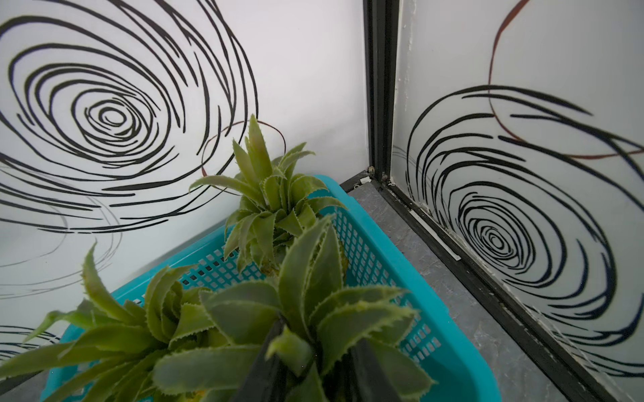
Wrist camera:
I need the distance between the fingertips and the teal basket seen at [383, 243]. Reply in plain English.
About 144 mm from the teal basket seen at [383, 243].

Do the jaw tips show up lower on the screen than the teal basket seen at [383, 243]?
Yes.

